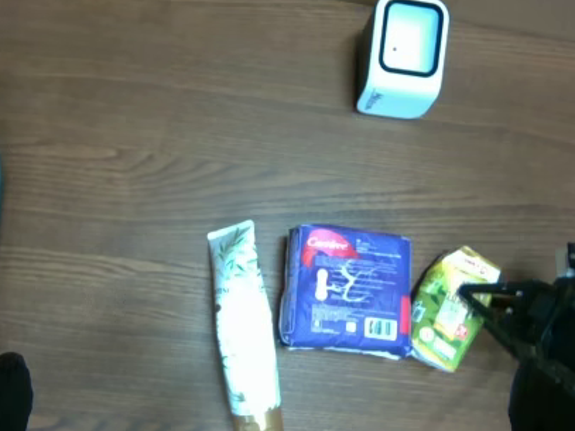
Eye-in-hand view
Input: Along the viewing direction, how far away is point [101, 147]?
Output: about 19.9 in
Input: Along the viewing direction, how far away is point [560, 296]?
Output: about 17.3 in
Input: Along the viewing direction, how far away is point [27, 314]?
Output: about 17.6 in
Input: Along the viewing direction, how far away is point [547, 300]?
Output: about 17.1 in
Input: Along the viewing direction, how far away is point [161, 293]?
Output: about 18.9 in
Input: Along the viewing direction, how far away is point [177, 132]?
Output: about 20.8 in
